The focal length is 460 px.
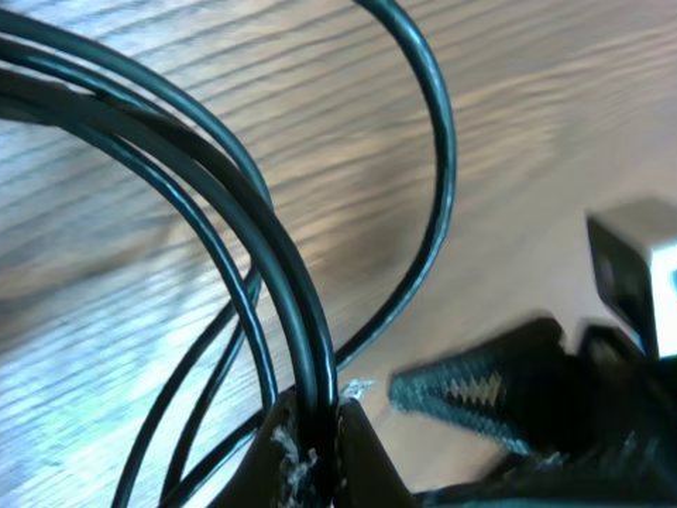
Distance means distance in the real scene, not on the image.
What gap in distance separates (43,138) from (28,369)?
8.2cm

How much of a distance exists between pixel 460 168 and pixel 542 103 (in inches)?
3.80

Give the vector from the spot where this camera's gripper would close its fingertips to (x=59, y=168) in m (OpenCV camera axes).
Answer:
(-0.089, -0.062, 0.054)

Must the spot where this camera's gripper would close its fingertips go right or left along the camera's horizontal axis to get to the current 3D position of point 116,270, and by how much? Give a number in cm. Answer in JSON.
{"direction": "left", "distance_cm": 8.1}

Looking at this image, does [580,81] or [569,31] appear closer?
[569,31]

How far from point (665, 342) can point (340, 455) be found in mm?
132

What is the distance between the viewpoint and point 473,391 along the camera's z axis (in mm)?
206

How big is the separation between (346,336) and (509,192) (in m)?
0.17

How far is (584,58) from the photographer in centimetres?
35.0

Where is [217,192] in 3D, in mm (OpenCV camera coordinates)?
(-23, -12, 87)

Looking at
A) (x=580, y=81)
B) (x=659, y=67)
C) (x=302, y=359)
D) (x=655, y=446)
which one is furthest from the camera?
(x=659, y=67)

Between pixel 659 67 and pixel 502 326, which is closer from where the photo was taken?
pixel 502 326

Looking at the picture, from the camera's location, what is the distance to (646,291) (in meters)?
0.14

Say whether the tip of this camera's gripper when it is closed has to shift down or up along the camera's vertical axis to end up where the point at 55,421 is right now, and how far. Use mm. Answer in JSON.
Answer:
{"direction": "down", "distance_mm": 30}

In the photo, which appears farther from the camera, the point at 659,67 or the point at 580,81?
the point at 659,67

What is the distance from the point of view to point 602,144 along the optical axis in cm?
41.6

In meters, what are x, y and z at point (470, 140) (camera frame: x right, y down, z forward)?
(0.082, -0.071, 0.288)

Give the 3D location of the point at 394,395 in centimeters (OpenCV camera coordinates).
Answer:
(2.5, 6.4, 20.7)

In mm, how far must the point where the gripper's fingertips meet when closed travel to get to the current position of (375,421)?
232

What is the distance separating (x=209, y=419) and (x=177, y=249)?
3.51 inches

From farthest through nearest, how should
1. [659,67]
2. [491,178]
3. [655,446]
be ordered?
[659,67]
[491,178]
[655,446]

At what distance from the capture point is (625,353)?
0.599 feet

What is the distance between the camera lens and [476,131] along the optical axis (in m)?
0.29

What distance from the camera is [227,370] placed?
0.709ft

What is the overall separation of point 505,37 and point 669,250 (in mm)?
196

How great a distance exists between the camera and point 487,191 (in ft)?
1.04

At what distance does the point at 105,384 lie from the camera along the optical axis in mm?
180
